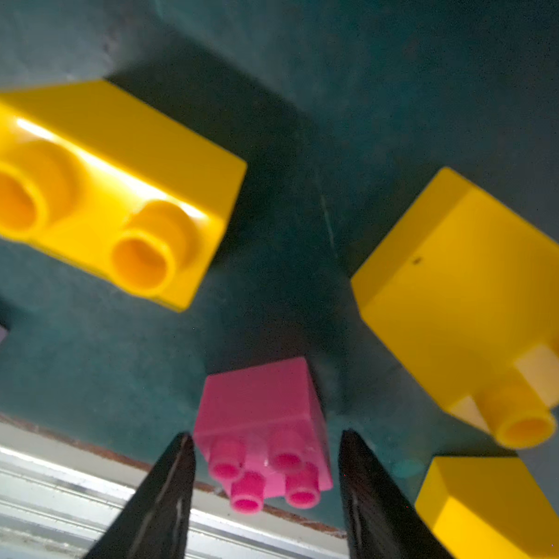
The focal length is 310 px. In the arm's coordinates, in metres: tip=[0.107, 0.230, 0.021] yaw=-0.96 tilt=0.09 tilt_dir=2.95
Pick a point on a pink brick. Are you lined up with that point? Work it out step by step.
Pink brick: at (255, 402)
Where the gripper would land: (259, 454)
Offset right in the picture ≈ -0.001 m
Offset up in the picture ≈ 0.021 m
Picture right, in the arm's axes = (cos(yaw), sin(yaw)) = (cos(-0.96), sin(-0.96)) = (0.574, -0.819)
Picture up, in the arm's axes = (-sin(yaw), cos(yaw)) = (0.819, 0.574)
Move = offset right × picture right + offset up × picture up = -0.001 × (0.574, -0.819) + 0.021 × (0.819, 0.574) = (0.017, 0.013) m
Goal = tip + move = (0.107, 0.230) + (0.017, 0.013) = (0.124, 0.243) m
Length of the move = √(0.017² + 0.013²) = 0.021 m
Lined up (within 0.02 m)? 0.021 ≥ 0.02, so no
